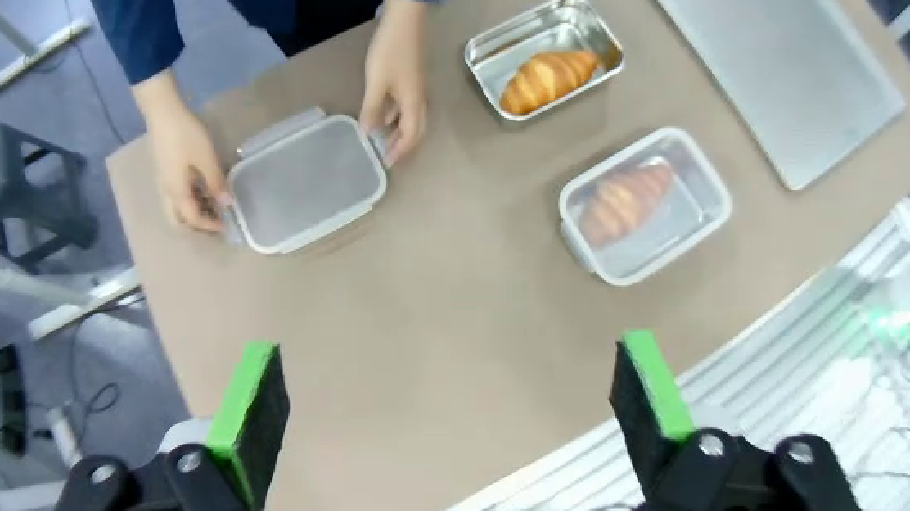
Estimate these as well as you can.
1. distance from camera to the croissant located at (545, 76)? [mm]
The croissant located at (545, 76) lies at roughly 705 millimeters from the camera.
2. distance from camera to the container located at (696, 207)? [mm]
The container located at (696, 207) lies at roughly 697 millimeters from the camera.
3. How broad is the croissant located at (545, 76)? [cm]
From the image, the width of the croissant located at (545, 76) is estimated at 5.9 centimeters.
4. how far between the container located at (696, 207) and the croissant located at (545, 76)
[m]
The container located at (696, 207) and the croissant located at (545, 76) are 0.248 meters apart.
